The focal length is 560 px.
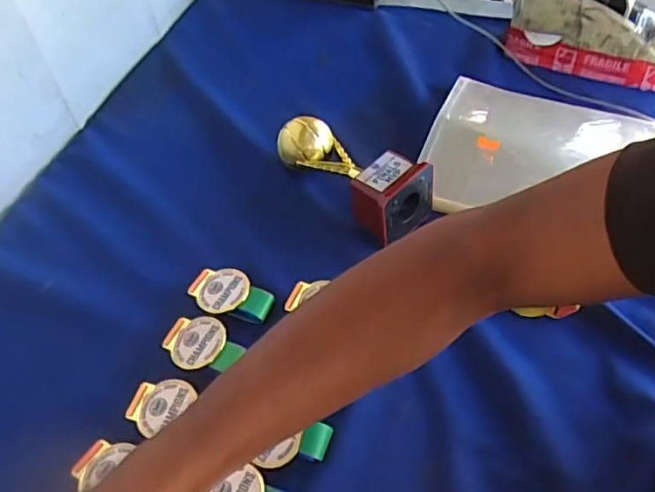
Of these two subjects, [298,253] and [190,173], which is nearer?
[298,253]

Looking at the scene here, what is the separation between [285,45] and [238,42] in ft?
0.231

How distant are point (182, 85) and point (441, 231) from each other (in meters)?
0.518

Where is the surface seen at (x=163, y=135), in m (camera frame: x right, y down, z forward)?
(-0.192, -0.131, 0.670)

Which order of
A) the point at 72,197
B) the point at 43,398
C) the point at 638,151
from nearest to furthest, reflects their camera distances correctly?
1. the point at 638,151
2. the point at 43,398
3. the point at 72,197

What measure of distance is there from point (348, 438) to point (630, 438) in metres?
0.214

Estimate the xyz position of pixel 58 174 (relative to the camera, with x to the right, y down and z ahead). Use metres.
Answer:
(-0.302, -0.081, 0.647)

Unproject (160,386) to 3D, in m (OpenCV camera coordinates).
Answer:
(-0.136, 0.114, 0.468)

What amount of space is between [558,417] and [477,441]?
6.8cm

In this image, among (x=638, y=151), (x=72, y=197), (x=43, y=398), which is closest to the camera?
(x=638, y=151)

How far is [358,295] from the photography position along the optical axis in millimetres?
328

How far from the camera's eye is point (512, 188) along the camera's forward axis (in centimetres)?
58.8

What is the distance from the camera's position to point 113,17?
27.97 inches

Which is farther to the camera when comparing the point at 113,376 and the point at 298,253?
the point at 298,253

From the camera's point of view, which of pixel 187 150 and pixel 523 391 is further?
pixel 187 150

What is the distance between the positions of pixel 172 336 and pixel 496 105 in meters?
0.435

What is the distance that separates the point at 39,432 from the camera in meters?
0.461

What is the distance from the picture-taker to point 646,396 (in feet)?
1.434

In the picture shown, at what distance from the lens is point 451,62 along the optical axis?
69.5 centimetres

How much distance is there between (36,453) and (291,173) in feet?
1.127

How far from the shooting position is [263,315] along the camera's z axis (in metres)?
0.510

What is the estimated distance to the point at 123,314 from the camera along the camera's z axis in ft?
1.715

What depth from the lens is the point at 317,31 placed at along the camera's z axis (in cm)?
75.0
